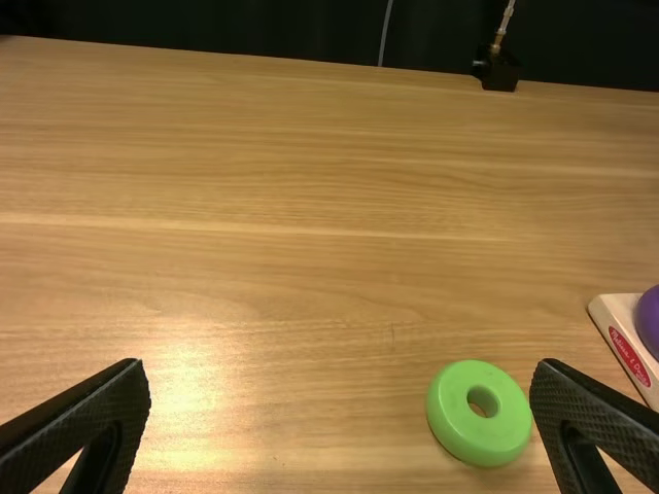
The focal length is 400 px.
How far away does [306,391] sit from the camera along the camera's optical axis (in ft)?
0.714

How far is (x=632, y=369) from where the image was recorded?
0.786 feet

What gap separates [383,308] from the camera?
0.264 m

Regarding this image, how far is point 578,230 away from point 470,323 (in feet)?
0.528

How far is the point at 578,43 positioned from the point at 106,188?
63.7cm

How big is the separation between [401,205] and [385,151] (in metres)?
0.085

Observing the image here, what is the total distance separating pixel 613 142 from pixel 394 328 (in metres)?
0.406

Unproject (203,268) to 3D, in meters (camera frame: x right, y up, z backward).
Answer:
(-0.088, -0.016, -0.273)

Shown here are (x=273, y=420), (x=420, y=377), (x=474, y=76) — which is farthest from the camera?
(x=474, y=76)

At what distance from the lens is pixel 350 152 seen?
39.7cm

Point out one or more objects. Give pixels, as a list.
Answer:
- light green ring (453, 417)

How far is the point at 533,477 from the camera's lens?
0.197m

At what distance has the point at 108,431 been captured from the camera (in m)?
0.067

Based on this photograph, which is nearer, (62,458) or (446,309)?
(62,458)

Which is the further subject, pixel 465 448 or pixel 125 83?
pixel 125 83

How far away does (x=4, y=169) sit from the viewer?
326 mm

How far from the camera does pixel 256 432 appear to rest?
200mm

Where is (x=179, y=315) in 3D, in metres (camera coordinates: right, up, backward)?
(-0.093, -0.043, -0.244)
